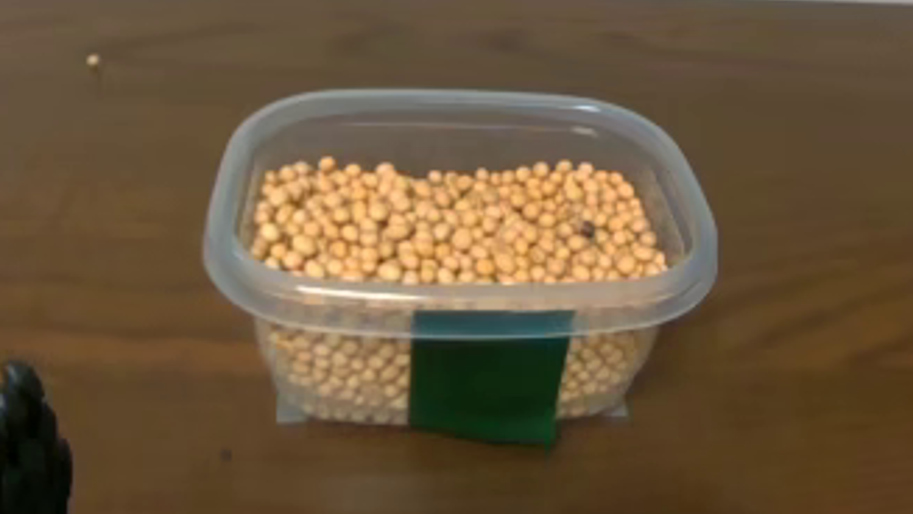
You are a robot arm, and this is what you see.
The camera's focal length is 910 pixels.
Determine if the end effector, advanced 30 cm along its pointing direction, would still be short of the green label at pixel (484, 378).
No
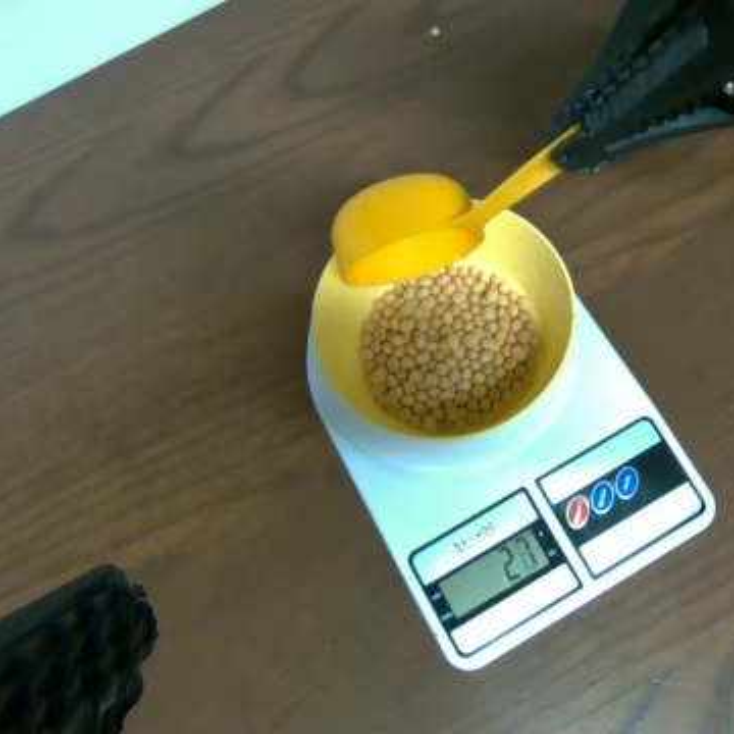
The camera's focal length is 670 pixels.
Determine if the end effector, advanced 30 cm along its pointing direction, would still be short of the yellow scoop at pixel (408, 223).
No
